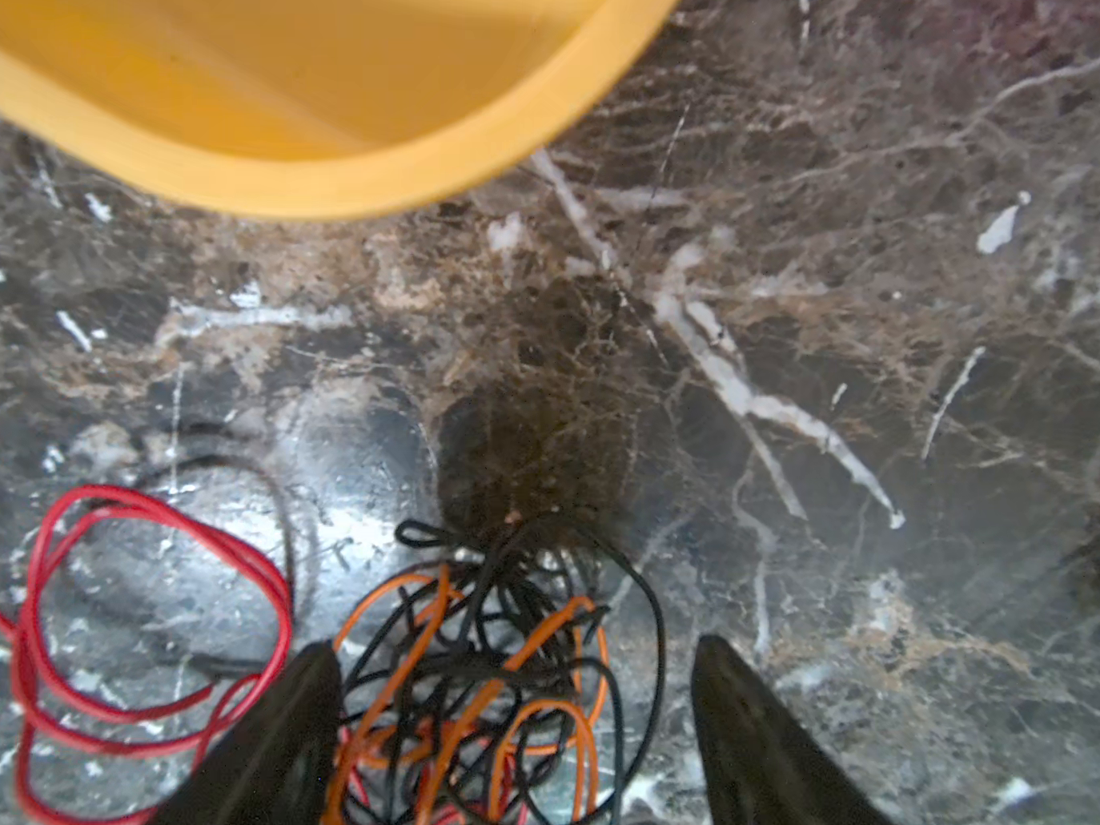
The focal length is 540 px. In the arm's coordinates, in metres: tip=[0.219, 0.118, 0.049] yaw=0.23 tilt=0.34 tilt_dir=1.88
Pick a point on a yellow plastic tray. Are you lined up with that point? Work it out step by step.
Yellow plastic tray: pixel (284, 50)
Where the gripper would land: (514, 562)
Gap right in the image ≈ -0.048 m
Gap up in the image ≈ 0.109 m
Image right, in the arm's axes = (cos(yaw), sin(yaw)) = (cos(0.23), sin(0.23)) = (0.974, 0.228)
Image up, in the arm's axes = (-sin(yaw), cos(yaw)) = (-0.228, 0.974)
Move = gap right × image right + gap up × image up = -0.048 × (0.974, 0.228) + 0.109 × (-0.228, 0.974) = (-0.072, 0.095) m
New position = tip + move = (0.219, 0.118) + (-0.072, 0.095) = (0.147, 0.213) m
Length of the move = √((-0.072)² + 0.095²) = 0.119 m
Lined up (within 0.02 m)? 0.119 ≥ 0.02, so no
